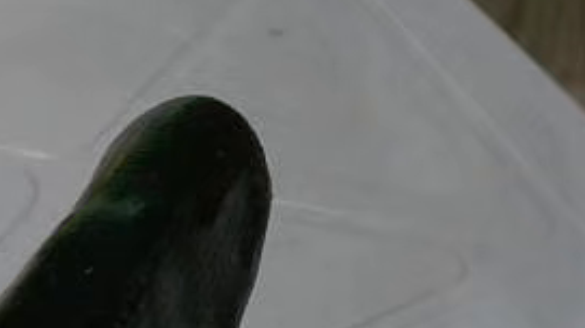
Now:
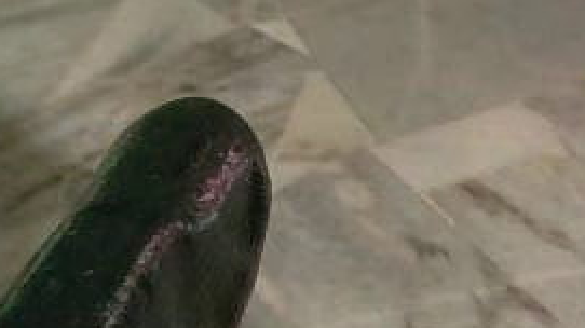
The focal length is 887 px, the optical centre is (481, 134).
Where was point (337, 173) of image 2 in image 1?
out of view
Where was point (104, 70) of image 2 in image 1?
hidden
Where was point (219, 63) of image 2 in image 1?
hidden
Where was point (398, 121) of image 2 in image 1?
out of view
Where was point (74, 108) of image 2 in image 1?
hidden
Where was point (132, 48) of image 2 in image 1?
hidden
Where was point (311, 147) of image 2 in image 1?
out of view
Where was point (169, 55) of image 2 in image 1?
hidden
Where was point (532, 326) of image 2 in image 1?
out of view
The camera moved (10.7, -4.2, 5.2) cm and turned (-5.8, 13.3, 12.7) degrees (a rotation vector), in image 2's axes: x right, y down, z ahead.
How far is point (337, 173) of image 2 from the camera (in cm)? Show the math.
Same point in image 1: out of view, so can't triangulate
Estimated depth ≈ 118.1 cm
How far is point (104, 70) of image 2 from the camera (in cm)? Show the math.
Same point in image 1: hidden, so can't triangulate
Estimated depth ≈ 125.0 cm
